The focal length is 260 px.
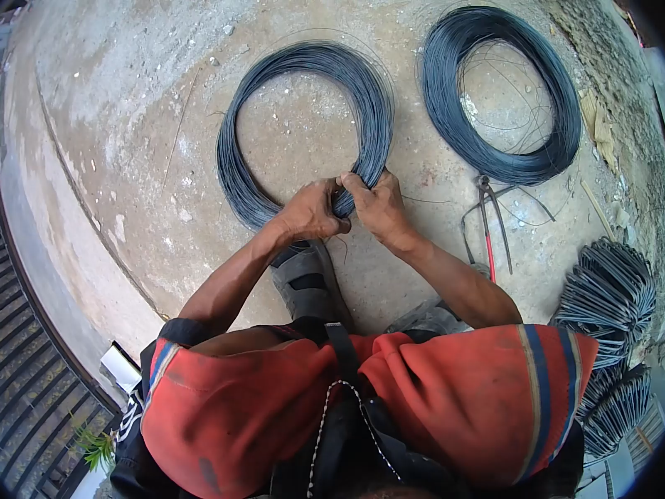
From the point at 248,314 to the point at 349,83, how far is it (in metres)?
0.51

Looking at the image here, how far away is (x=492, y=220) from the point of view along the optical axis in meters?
0.40

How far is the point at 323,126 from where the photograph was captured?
15.57 inches

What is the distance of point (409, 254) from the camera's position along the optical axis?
0.31 metres

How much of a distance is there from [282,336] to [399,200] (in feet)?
0.69

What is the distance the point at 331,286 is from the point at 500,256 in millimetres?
337

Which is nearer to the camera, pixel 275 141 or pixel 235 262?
pixel 235 262

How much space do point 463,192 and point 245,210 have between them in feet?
1.23

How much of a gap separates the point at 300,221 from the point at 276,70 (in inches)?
10.43

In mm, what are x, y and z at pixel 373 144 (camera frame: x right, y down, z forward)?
(52, -132, 302)

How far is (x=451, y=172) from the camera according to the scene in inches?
15.29

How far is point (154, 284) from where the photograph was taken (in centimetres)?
58.9

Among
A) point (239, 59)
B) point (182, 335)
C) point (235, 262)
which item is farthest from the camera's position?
point (239, 59)

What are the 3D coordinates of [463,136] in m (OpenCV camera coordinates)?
(0.209, -0.176, 0.338)

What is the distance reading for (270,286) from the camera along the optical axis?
0.52 meters

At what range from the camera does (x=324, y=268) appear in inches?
18.09

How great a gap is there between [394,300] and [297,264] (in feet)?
0.67

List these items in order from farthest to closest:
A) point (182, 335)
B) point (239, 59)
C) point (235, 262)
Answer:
point (239, 59) > point (235, 262) > point (182, 335)

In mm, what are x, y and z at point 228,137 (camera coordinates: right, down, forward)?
(-182, -197, 394)

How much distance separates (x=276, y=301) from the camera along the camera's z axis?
1.738 ft

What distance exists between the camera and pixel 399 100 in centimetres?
35.8

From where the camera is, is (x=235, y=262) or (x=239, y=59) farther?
(x=239, y=59)
